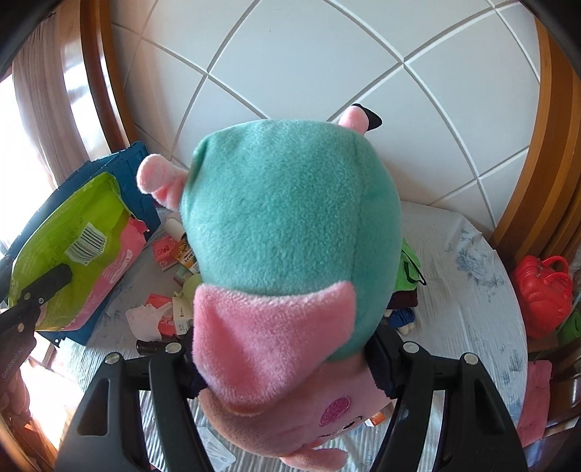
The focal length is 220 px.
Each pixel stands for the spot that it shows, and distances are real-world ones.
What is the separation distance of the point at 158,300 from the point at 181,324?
128 mm

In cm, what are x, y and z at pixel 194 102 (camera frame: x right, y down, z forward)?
(-34.6, -51.8, 63.3)

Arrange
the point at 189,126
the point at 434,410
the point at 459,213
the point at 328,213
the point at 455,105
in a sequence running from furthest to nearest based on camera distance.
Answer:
1. the point at 189,126
2. the point at 459,213
3. the point at 455,105
4. the point at 434,410
5. the point at 328,213

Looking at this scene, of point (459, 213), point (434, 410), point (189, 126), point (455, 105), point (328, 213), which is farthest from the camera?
point (189, 126)

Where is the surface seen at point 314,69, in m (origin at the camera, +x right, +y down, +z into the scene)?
(0.067, -0.485, 0.472)

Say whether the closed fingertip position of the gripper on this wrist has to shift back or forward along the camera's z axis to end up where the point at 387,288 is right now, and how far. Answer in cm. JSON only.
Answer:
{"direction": "back", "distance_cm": 5.4}

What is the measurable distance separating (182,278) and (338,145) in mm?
458

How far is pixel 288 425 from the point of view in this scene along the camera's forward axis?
68mm

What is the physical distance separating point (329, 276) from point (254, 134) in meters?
0.058

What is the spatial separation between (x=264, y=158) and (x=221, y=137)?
2.6 centimetres

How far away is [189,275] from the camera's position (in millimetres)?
440

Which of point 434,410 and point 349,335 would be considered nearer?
point 349,335

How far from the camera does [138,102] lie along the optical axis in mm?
658

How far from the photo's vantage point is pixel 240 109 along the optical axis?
62.4 cm

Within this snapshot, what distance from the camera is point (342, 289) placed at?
0.062 metres

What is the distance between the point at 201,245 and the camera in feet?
0.244

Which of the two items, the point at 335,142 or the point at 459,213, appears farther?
the point at 459,213

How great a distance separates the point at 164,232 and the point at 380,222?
73.1 cm

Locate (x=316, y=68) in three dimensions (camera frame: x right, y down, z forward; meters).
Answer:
(0.071, -0.489, 0.468)

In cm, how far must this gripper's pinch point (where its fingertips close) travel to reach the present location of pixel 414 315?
38.6

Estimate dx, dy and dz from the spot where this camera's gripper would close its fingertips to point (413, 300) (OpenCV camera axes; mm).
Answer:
(233, 66, 241)

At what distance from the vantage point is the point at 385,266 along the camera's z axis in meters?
0.072

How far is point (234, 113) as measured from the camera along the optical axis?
0.636m

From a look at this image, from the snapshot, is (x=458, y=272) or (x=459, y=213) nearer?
(x=458, y=272)

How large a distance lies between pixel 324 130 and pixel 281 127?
0.016 metres

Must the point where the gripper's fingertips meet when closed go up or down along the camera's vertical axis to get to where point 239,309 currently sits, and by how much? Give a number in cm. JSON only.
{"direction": "up", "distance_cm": 1.8}

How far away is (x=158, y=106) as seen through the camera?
66.4 centimetres
